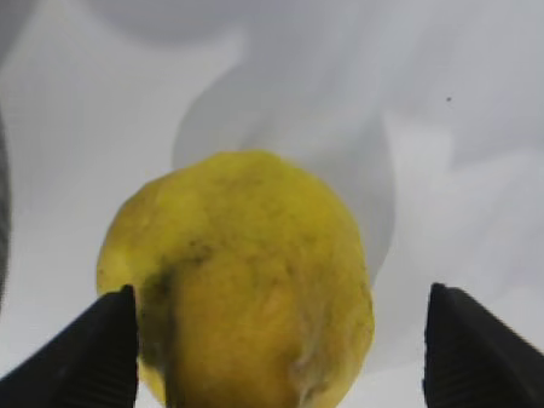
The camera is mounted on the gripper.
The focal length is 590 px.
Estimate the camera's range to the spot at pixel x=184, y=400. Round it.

11 cm

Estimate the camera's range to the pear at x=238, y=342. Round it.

11 cm

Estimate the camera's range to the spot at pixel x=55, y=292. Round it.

21 cm

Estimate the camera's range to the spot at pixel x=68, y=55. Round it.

21 cm

